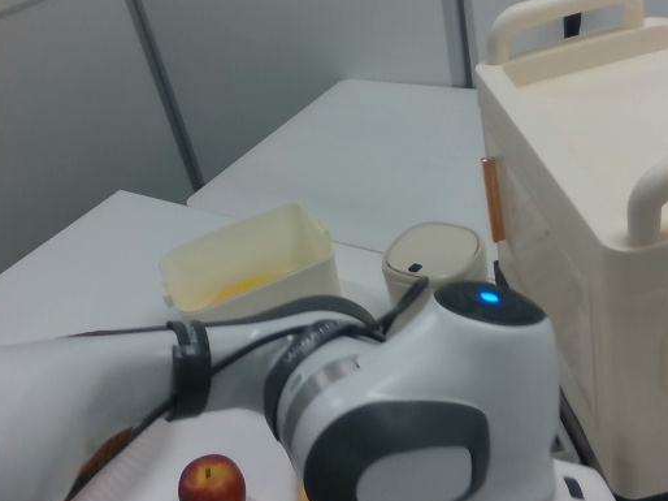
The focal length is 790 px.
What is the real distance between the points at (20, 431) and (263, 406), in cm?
19.3
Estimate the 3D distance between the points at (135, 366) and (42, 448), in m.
0.107
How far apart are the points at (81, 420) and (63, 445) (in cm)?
2.3
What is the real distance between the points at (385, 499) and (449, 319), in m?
0.109
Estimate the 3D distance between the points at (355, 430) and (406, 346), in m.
0.061
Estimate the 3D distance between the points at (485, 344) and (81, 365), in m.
0.234
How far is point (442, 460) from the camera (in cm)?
44.8
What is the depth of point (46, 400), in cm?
40.8
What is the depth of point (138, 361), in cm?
50.0
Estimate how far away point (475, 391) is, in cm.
46.3
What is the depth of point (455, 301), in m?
0.480
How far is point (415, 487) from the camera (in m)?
0.450
